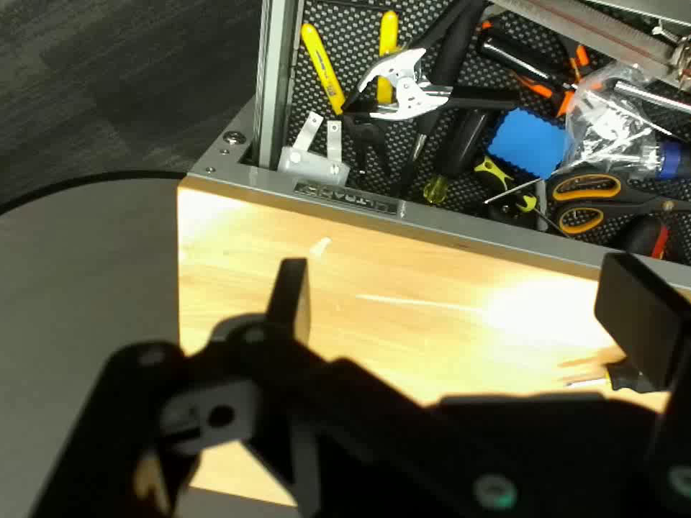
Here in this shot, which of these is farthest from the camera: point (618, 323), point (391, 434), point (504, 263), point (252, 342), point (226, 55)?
point (226, 55)

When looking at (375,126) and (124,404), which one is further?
(375,126)

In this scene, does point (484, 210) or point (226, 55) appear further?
point (226, 55)

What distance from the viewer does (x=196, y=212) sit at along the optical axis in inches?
19.21

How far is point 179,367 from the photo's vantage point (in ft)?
0.351

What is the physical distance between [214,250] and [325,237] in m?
0.110

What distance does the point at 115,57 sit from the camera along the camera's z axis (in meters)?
1.489

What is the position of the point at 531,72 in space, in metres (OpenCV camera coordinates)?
(0.173, -0.174, 0.483)

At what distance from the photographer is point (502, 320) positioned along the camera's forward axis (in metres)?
0.507

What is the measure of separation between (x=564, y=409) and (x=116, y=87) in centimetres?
168.1

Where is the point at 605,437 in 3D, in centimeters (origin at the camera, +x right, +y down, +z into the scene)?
(4.2, 2.9, 8.3)

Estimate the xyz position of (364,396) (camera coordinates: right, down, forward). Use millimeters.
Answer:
(3, 23, 87)

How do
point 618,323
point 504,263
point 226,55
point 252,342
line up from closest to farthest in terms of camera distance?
point 252,342 < point 618,323 < point 504,263 < point 226,55

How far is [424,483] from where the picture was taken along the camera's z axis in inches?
2.72

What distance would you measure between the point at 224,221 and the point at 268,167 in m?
0.087

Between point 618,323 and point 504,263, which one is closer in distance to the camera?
point 618,323

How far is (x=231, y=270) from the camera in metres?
0.519

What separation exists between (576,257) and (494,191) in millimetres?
109

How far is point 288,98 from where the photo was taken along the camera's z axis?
0.545 m

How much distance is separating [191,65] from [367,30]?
1.104m

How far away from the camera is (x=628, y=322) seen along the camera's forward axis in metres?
0.140

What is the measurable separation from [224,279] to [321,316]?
0.102 metres

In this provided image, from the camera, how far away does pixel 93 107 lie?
1.588m
